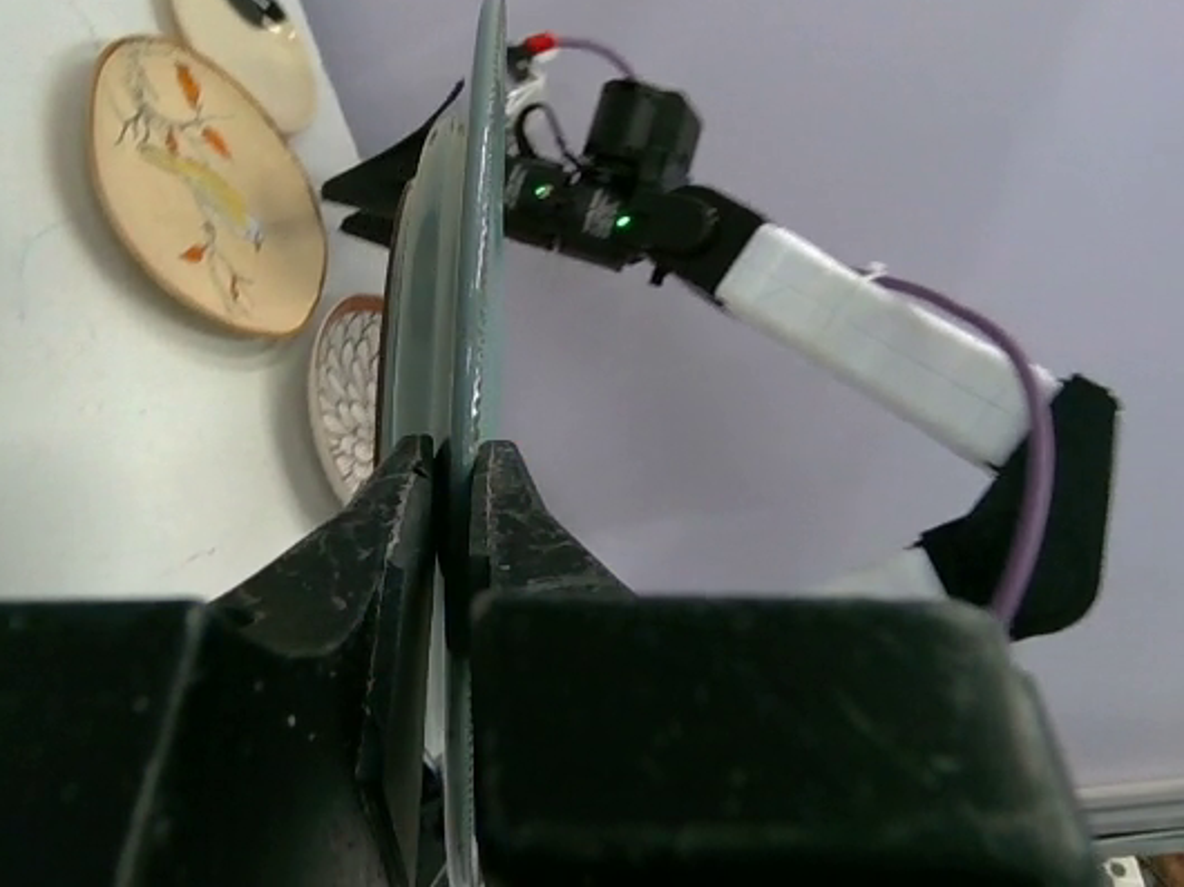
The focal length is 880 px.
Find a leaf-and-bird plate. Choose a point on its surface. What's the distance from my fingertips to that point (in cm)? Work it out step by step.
Where the fingertips would meet: pixel (460, 458), depth ≈ 14.9 cm
Leaf-and-bird plate: pixel (204, 188), depth ≈ 55.8 cm
Forward = object depth − fingertip depth = 55.8 − 14.9 = 40.9 cm
Right of the fingertips ≈ -17.8 cm
Down from the fingertips ≈ -12.6 cm
Straight-line distance = √(forward² + right² + down²) = √(40.9² + (-17.8)² + (-12.6)²) = 46.4 cm
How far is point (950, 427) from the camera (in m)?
0.45
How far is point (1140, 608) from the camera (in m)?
0.65
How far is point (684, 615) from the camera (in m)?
0.03
